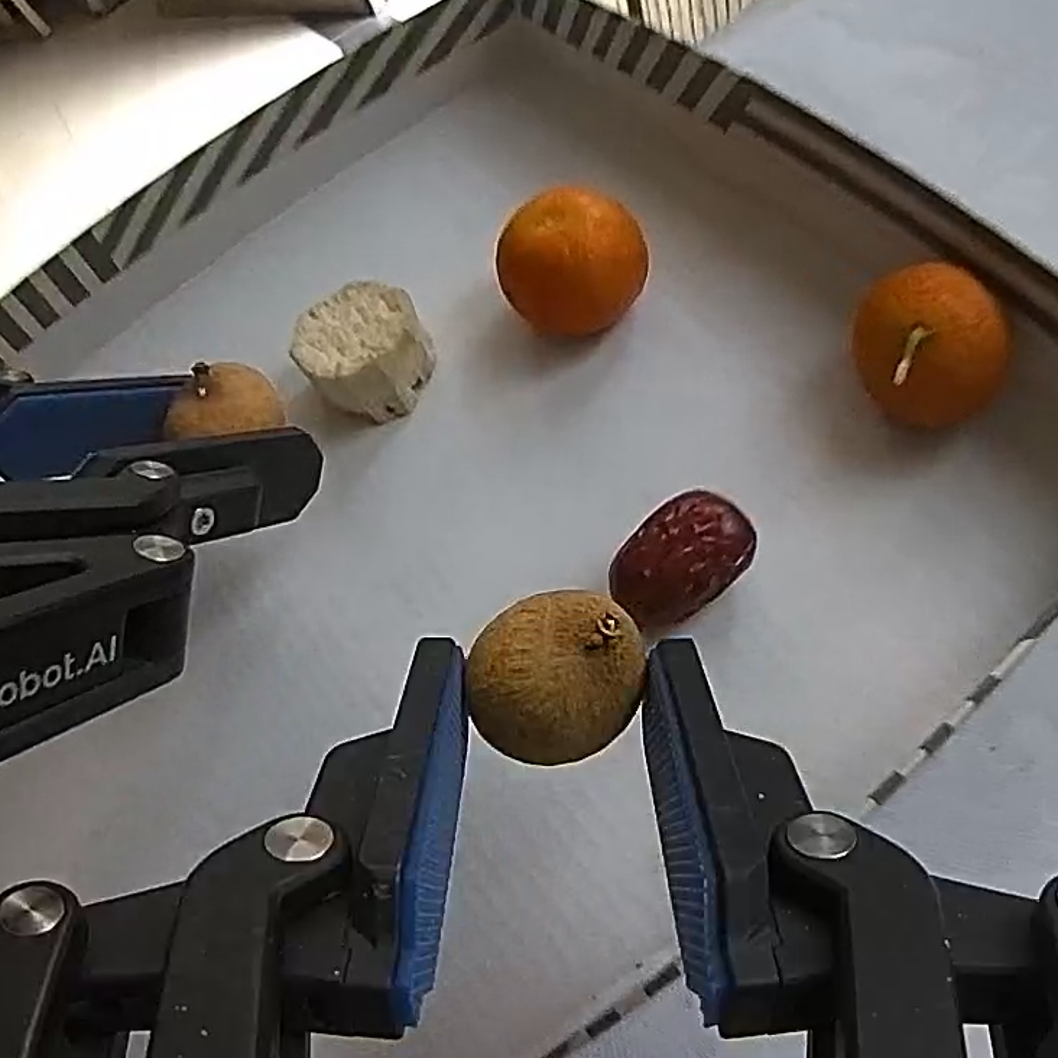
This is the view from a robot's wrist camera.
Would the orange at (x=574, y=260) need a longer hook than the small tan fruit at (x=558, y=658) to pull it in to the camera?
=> Yes.
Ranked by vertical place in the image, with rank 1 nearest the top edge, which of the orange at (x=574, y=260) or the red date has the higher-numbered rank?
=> The red date.
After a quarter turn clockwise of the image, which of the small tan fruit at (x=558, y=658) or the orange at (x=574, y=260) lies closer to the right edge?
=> The orange.
